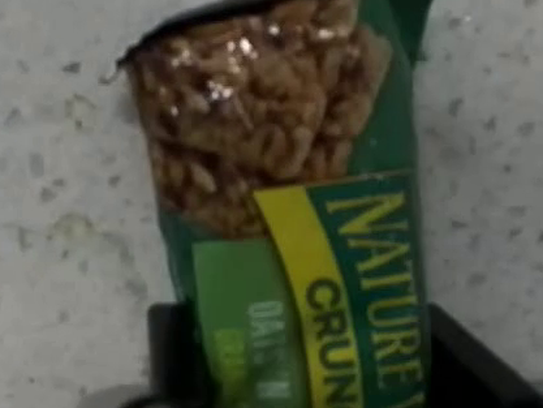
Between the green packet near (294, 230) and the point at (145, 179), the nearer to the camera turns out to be the green packet near (294, 230).
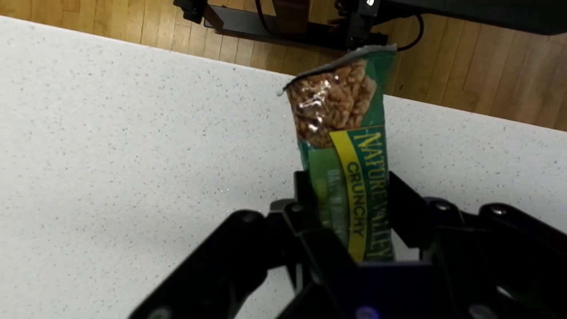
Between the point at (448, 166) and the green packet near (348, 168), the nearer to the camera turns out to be the green packet near (348, 168).
